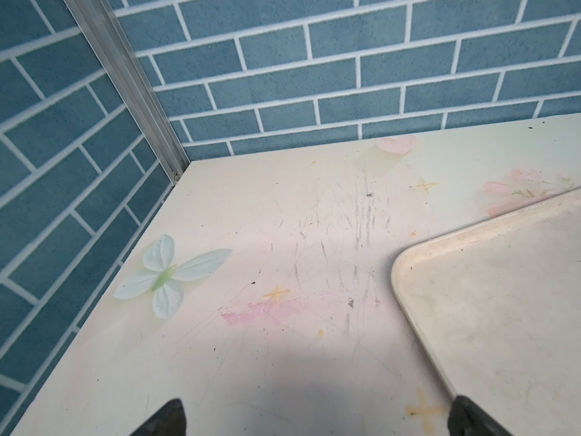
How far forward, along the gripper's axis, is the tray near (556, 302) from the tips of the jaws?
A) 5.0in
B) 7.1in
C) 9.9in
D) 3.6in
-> D
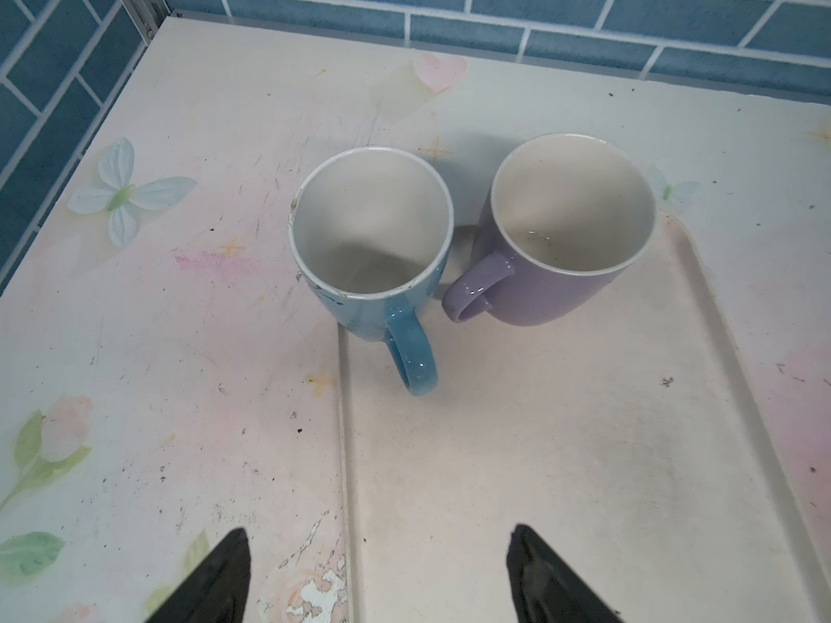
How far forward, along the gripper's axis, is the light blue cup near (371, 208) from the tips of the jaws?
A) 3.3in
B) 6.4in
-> B
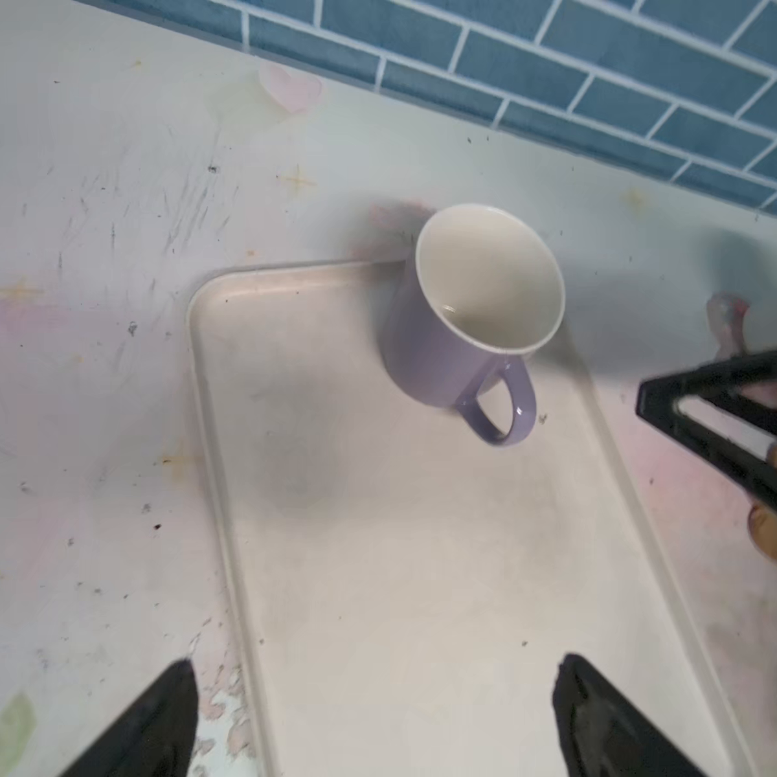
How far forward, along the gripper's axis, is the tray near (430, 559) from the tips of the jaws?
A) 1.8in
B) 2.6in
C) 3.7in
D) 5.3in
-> D
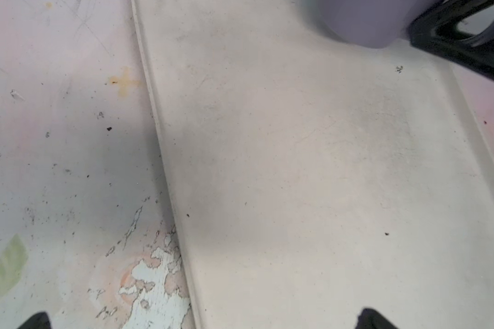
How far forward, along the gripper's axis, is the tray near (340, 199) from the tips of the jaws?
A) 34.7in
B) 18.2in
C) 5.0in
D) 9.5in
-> C
